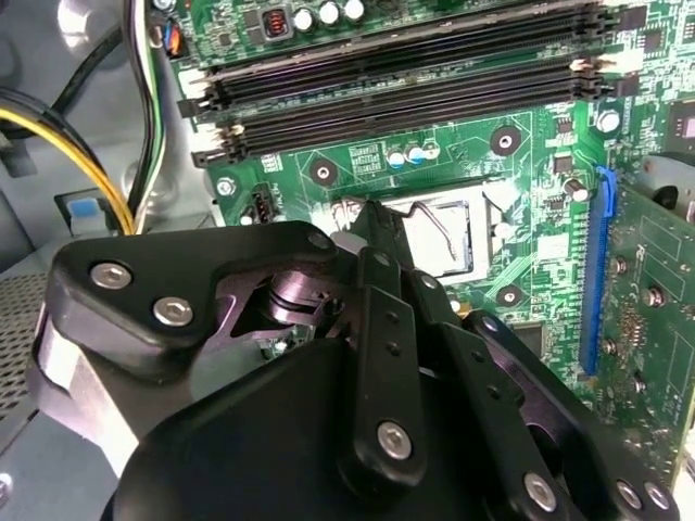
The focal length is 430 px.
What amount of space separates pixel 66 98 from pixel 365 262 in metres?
0.157

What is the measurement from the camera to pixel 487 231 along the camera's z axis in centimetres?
19.0

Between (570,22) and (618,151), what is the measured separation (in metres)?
0.057

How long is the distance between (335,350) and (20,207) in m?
0.207

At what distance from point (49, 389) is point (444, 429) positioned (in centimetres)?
7.2

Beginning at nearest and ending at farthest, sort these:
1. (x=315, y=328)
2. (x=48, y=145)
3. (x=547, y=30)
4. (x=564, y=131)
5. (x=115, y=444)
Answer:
(x=115, y=444), (x=315, y=328), (x=547, y=30), (x=564, y=131), (x=48, y=145)

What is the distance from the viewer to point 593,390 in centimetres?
21.6

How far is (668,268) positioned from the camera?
0.139 meters

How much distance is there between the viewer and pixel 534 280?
202 millimetres

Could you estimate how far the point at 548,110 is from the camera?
0.166 m

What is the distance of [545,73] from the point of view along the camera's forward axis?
156mm

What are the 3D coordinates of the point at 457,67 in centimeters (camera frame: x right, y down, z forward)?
(4.2, -7.1, 16.0)

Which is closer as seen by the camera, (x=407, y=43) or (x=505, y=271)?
(x=407, y=43)

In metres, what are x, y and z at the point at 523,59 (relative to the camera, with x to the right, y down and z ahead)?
(0.066, -0.074, 0.159)

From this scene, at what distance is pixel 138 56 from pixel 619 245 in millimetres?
199

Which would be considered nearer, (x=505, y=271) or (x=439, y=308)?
(x=439, y=308)

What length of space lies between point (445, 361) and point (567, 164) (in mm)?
122

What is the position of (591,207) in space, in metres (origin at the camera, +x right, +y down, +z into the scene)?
(0.104, -0.021, 0.181)

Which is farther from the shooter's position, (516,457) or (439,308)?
(439,308)

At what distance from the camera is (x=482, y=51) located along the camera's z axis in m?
0.154

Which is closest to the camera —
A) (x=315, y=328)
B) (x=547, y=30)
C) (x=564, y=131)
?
(x=315, y=328)

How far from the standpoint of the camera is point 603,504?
7.7 cm

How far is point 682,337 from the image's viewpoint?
0.447 ft
